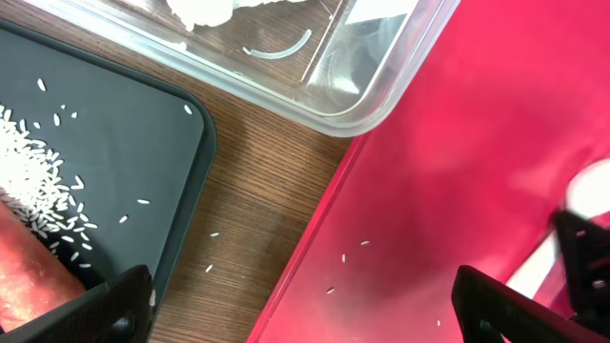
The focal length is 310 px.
what's the forward distance to the red tray at (477, 143) from the fingertips along the tool axis
Measure in cm. ~14.8 cm.
How far is the black tray at (125, 134) displaced sideways from the gripper fingers? Measure in cm. Left: 10.6 cm.
How far in front of the tool tip does the black tray at (125, 134) sit along the tool axis, ignoring sideways offset? Measure in cm. ~10.2 cm.
Up or down in the image to point at the black tray at (125, 134)? Up.
By how much, and which way, is the red tray at (477, 143) off to the side of the gripper? Measure in cm. Right: 13.1 cm.
